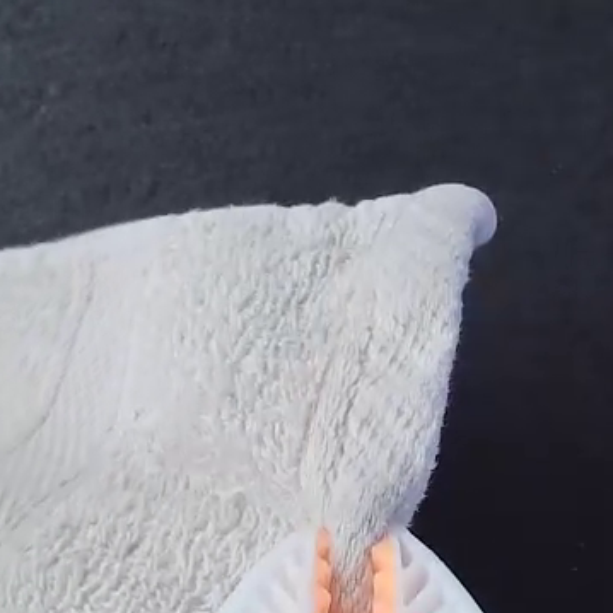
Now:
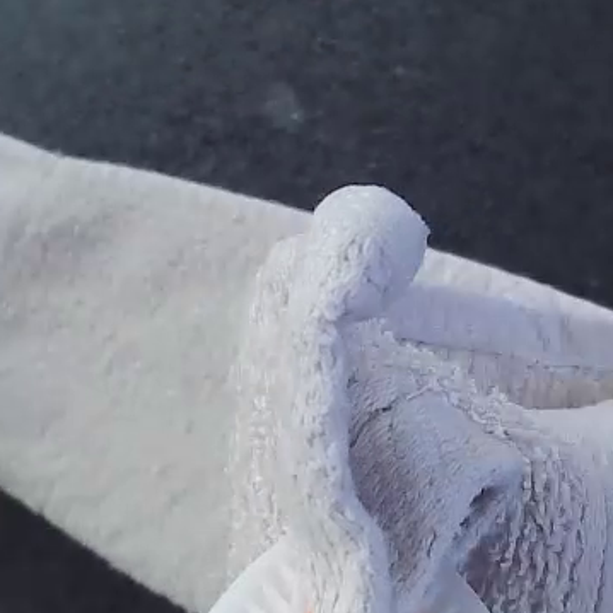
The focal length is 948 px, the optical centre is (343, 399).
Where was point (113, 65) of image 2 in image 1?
out of view
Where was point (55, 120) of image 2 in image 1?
out of view
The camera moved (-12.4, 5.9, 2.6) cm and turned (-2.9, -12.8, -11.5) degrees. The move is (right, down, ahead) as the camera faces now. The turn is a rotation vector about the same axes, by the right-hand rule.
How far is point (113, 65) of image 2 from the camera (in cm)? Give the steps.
Same point in image 1: out of view, so can't triangulate
Depth by eye ≈ 29.9 cm
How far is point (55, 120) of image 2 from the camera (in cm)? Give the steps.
Same point in image 1: out of view, so can't triangulate
Depth by eye ≈ 30.4 cm
